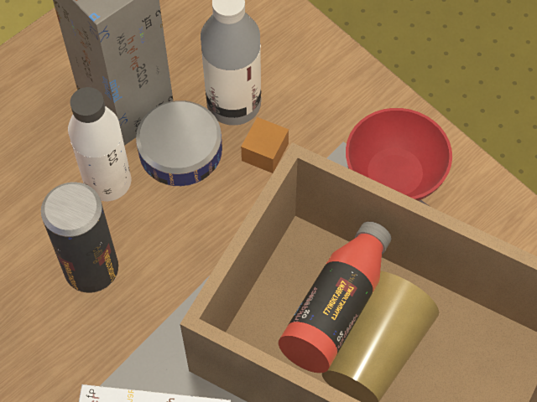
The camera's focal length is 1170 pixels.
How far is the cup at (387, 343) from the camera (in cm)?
106.0
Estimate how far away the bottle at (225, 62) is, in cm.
112.9
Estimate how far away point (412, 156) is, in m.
1.185
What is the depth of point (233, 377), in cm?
102.8
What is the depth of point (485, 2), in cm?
238.7
